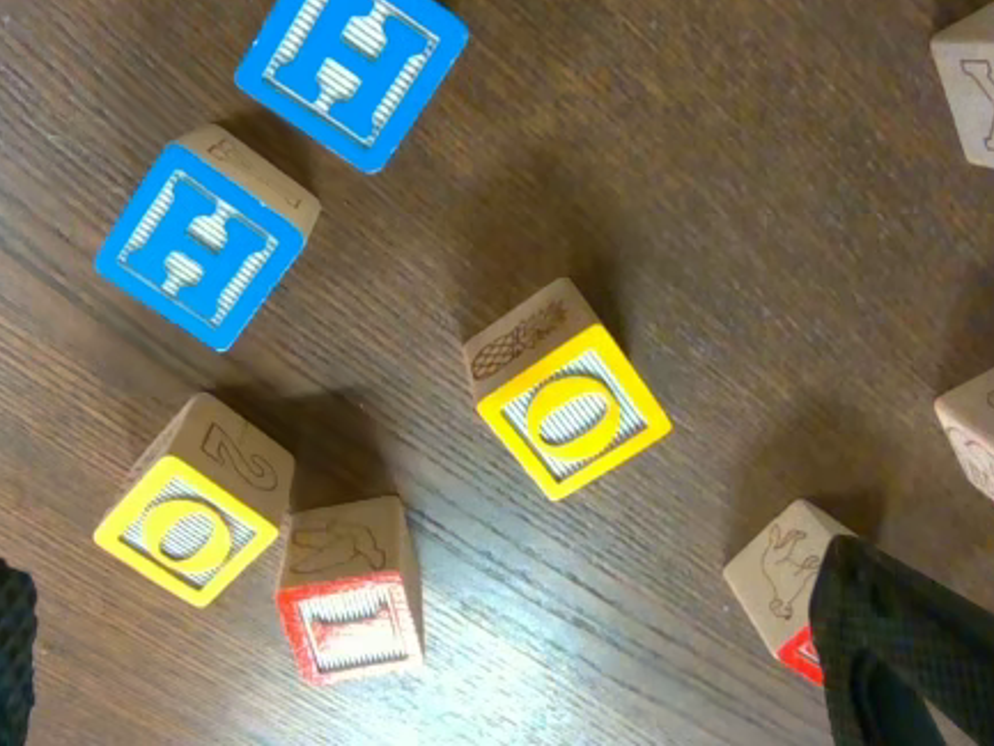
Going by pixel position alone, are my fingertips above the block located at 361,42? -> no
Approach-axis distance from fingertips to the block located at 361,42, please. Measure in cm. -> 6.3
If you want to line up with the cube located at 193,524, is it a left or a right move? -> left
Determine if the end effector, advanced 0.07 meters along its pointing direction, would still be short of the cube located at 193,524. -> no
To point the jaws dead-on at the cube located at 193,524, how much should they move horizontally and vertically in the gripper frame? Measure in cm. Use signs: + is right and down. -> (-4.4, 3.6)
